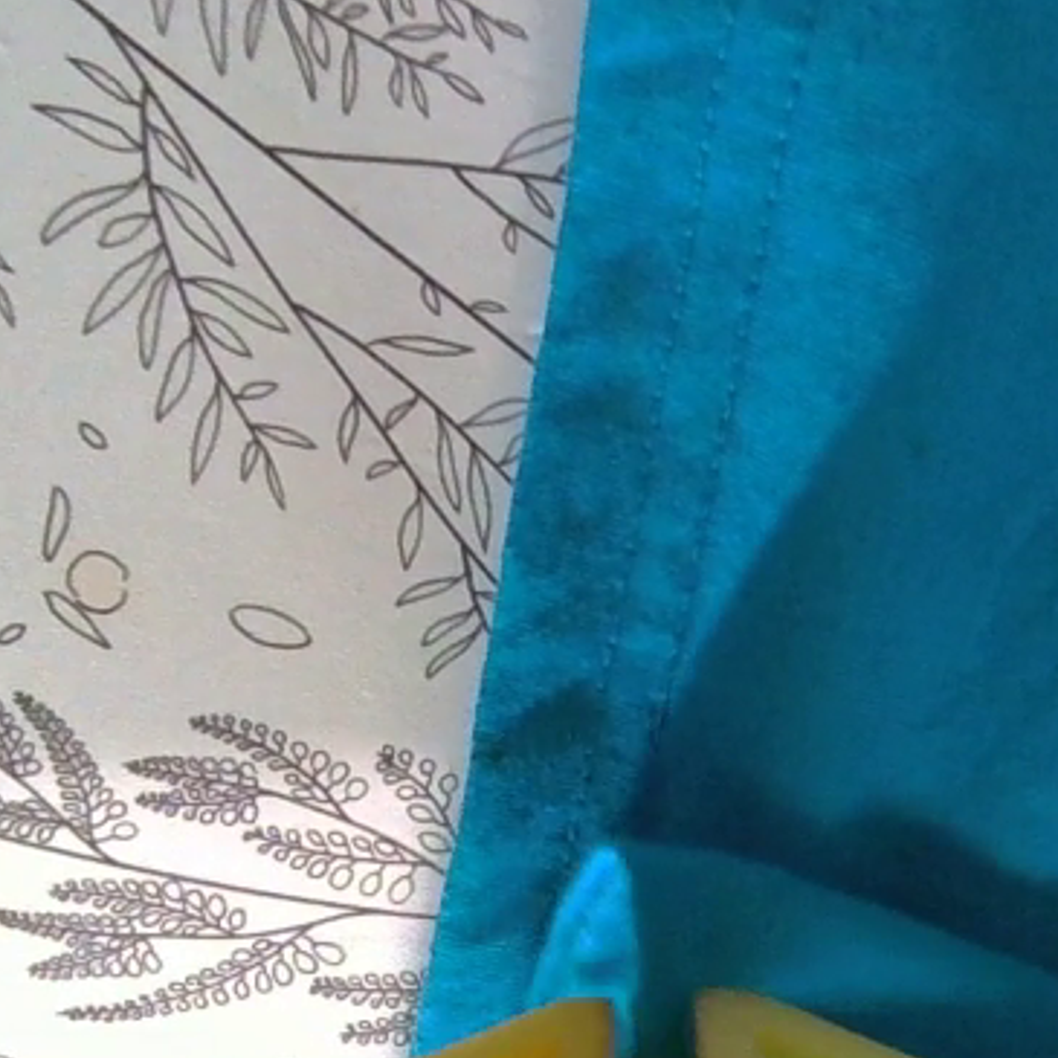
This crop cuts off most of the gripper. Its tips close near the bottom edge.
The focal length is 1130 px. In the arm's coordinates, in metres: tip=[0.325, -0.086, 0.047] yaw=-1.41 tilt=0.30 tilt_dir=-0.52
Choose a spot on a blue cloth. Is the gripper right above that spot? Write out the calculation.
Blue cloth: at (1027, 607)
Spot straight below the gripper: (618, 940)
Gap right in the image: about 0.047 m
Gap up in the image: about 0.030 m
Image right, in the arm's axes = (cos(yaw), sin(yaw)) = (cos(-1.41), sin(-1.41)) = (0.160, -0.987)
Image up, in the arm's axes = (-sin(yaw), cos(yaw)) = (0.987, 0.160)
Move = gap right * image right + gap up * image up = 0.047 * (0.160, -0.987) + 0.030 * (0.987, 0.160) = (0.037, -0.042) m
Target = tip + move = (0.325, -0.086) + (0.037, -0.042) = (0.362, -0.128) m
Length of the move = sqrt(0.037^2 + (-0.042)^2) = 0.056 m
Lined up (within 0.02 m)? 0.056 >= 0.02, so no
